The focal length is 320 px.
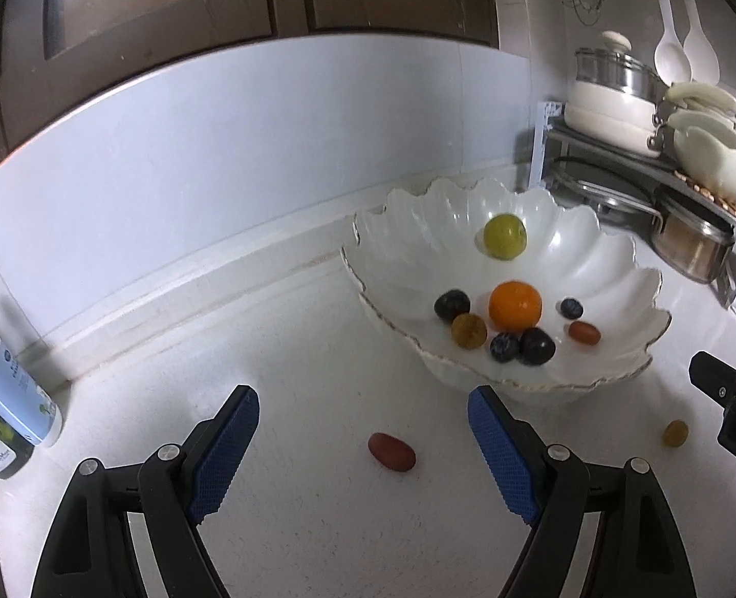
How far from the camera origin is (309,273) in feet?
1.11

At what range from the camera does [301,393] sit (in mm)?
223

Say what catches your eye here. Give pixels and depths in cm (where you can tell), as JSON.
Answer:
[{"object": "red oval fruit", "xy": [391, 451], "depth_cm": 17.1}, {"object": "white scalloped bowl", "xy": [617, 284], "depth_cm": 23.2}, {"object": "green fruit", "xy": [504, 236], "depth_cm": 29.3}, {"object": "small yellow fruit", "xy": [675, 433]}]

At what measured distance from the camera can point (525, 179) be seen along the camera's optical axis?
1.609 ft

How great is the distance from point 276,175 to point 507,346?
26.1 cm

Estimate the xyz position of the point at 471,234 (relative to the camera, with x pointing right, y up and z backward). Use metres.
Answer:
(0.115, 0.072, -0.333)

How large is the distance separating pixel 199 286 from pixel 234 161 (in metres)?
0.13

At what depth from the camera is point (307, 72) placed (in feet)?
0.80

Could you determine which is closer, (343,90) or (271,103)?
(271,103)

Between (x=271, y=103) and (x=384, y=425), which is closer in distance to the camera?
(x=384, y=425)

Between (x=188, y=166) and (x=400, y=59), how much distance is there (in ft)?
0.83

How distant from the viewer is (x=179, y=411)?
0.21 metres

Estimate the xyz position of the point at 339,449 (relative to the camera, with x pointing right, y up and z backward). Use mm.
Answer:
(-19, -98, -187)

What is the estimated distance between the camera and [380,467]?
6.91 inches

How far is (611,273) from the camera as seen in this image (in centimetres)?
24.4

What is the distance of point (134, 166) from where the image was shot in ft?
0.66

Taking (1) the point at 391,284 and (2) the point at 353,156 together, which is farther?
(2) the point at 353,156

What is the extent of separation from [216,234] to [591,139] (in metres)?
0.50
